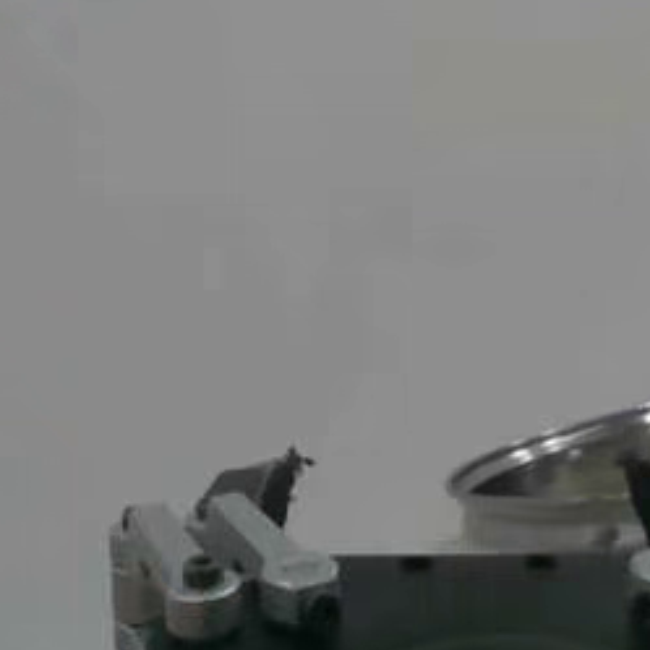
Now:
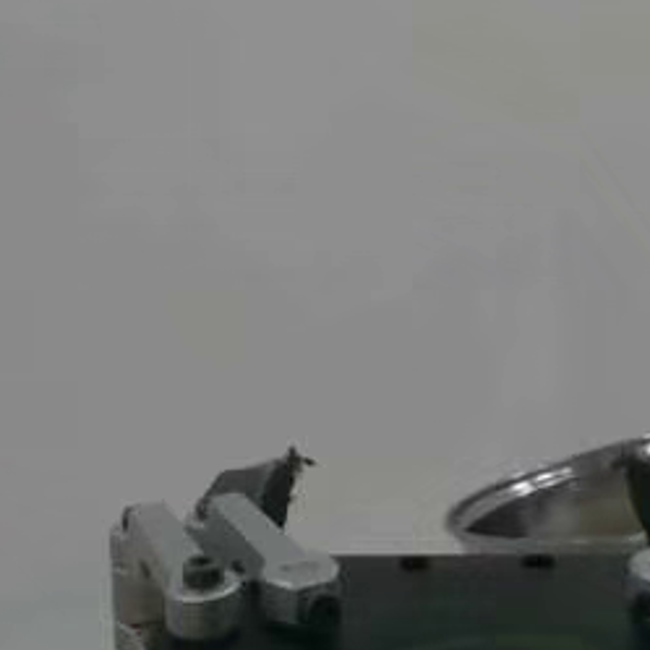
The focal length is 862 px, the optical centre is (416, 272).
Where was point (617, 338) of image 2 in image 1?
[616, 310]
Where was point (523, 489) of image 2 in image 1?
[524, 456]
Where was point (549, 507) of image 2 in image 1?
[551, 471]
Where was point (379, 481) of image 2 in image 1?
[382, 453]
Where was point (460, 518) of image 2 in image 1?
[462, 483]
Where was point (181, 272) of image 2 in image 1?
[184, 248]
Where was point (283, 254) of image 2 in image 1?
[285, 229]
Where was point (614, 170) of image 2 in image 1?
[614, 145]
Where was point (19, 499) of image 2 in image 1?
[28, 472]
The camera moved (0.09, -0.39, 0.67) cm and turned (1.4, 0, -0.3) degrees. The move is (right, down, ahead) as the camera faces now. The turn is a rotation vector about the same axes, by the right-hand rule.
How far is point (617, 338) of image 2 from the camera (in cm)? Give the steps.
Match in image 1: (616, 310)
Lens distortion: small
Corrected for the turn = (616, 310) rotated by (-1.4, 0, 0.3) degrees = (616, 332)
Parallax in y = 332 - 338 = -6 px, too small to triangulate
Depth by eye ≈ 71.9 cm
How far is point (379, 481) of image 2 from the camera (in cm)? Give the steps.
Match in image 1: (382, 453)
Lens distortion: small
Corrected for the turn = (382, 453) rotated by (-1.4, 0, 0.3) degrees = (381, 475)
Parallax in y = 475 - 481 = -6 px, too small to triangulate
Depth by eye ≈ 68.6 cm
